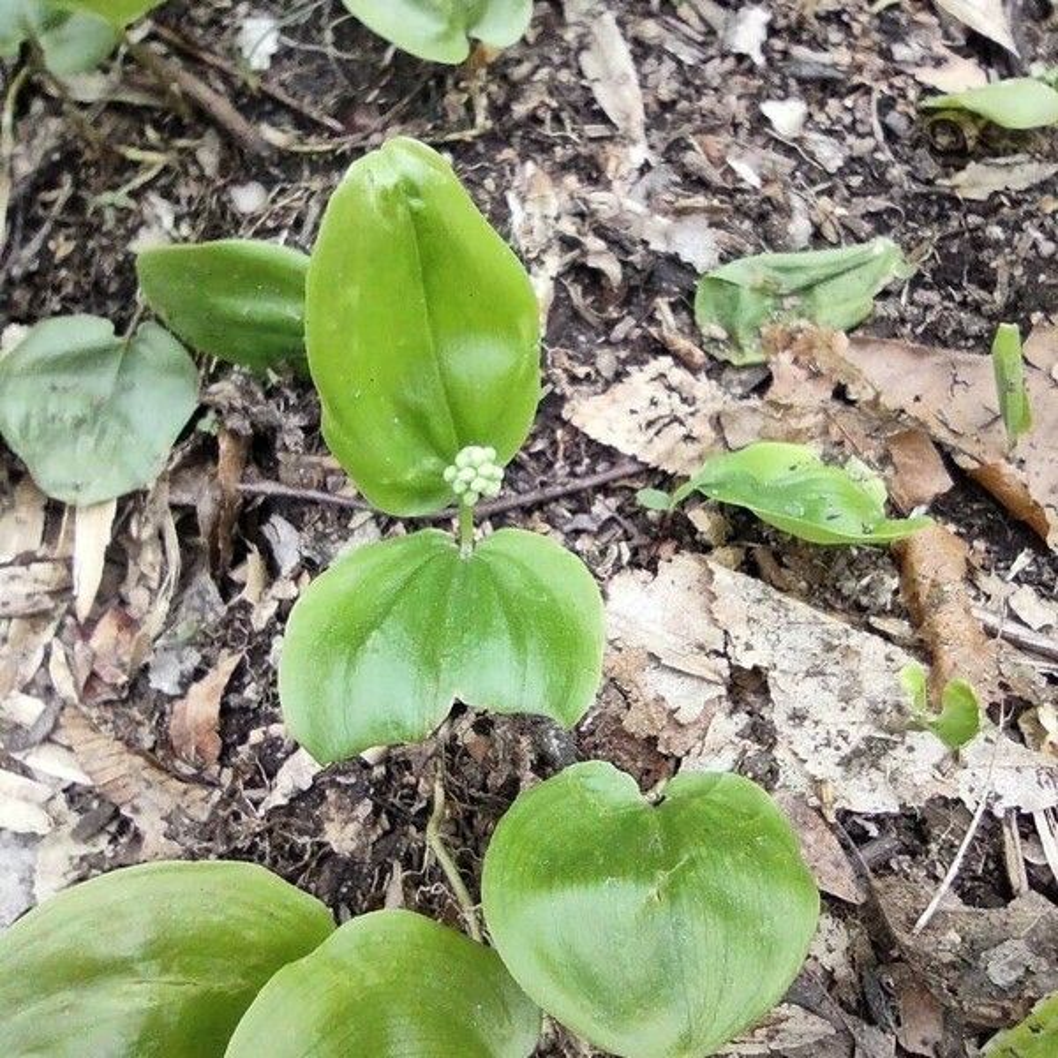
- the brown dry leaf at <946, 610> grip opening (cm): 1.0
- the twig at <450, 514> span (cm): 6.9
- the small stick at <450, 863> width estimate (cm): 0.2
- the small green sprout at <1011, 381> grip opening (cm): 0.5
